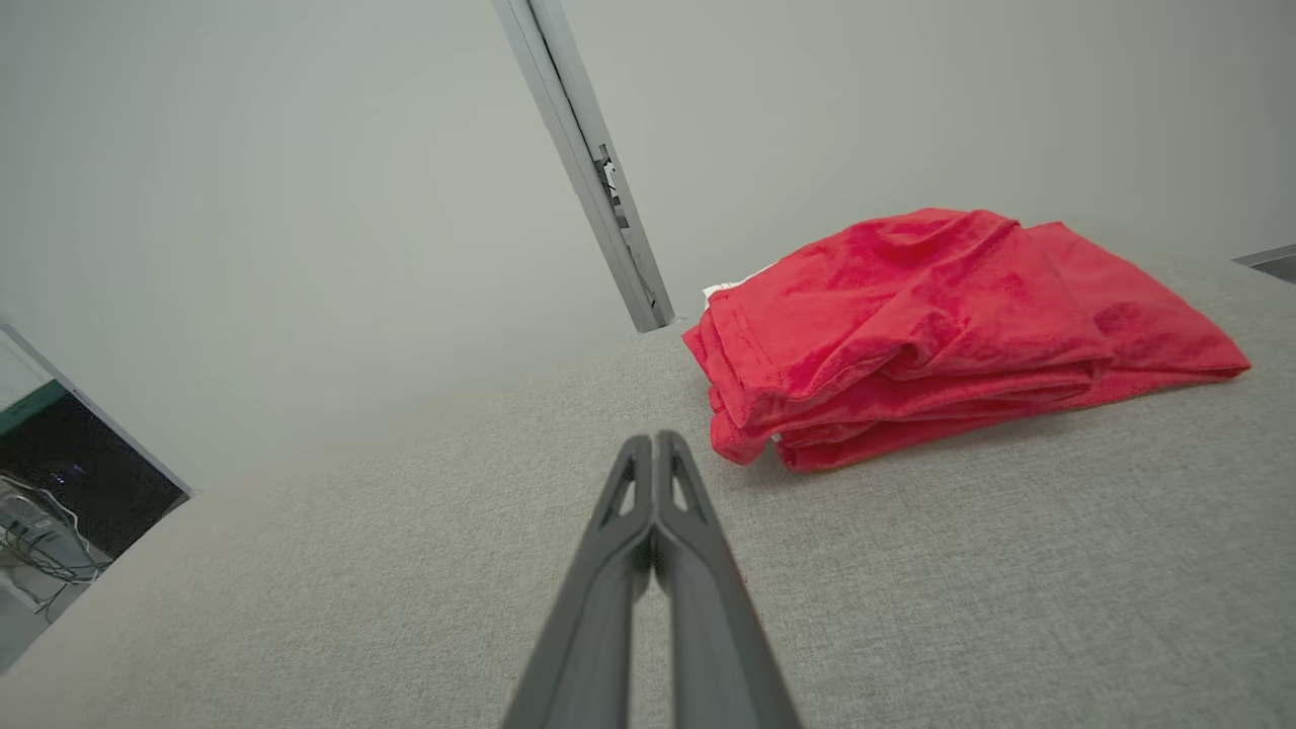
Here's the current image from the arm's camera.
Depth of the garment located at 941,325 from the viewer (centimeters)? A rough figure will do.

22 cm

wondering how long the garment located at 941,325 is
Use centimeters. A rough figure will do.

24 cm

